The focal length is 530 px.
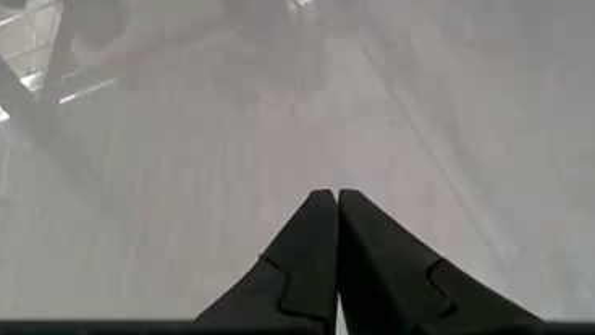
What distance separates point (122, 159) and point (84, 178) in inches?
0.87

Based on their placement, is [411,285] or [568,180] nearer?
[411,285]

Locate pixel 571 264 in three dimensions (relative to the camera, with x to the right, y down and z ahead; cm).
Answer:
(8.9, 3.1, 17.2)

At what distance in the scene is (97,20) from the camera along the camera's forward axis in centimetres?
39.9

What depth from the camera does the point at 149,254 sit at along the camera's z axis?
0.230 meters

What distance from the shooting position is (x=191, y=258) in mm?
222

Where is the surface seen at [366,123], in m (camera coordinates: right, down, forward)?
(0.032, -0.021, 0.242)

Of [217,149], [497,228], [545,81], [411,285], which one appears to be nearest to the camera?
[411,285]

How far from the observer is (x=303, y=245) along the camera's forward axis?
0.079m

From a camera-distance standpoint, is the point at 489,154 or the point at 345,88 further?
the point at 345,88

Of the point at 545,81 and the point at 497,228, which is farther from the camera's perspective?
the point at 545,81

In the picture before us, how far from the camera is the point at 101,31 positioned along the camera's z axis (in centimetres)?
38.5

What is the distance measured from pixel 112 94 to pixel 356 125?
16.7cm

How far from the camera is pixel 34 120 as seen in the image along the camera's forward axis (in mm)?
331

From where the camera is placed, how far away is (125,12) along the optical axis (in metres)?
0.393

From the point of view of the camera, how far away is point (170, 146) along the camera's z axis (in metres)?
0.275

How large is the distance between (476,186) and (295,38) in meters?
0.151

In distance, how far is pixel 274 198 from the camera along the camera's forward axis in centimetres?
23.0

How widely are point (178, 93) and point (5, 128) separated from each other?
0.125m

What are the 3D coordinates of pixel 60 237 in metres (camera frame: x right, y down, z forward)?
(-0.115, 0.034, 0.254)

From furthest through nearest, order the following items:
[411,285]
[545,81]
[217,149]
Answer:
[217,149], [545,81], [411,285]

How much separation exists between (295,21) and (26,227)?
19.0 cm

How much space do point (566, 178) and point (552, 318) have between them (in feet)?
0.180
